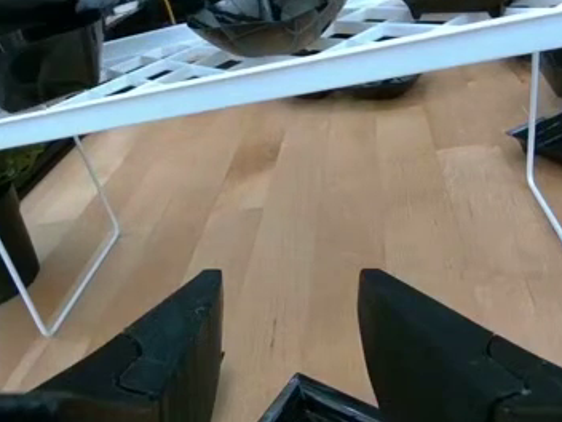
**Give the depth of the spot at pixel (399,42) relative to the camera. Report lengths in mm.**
202 mm

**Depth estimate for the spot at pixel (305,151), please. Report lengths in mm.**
497 mm

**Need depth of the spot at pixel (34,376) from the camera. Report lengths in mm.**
308 mm

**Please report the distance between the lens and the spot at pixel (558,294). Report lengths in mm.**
284 mm

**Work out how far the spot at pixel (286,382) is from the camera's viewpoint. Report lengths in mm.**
269 mm

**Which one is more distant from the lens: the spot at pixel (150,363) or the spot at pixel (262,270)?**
The spot at pixel (262,270)

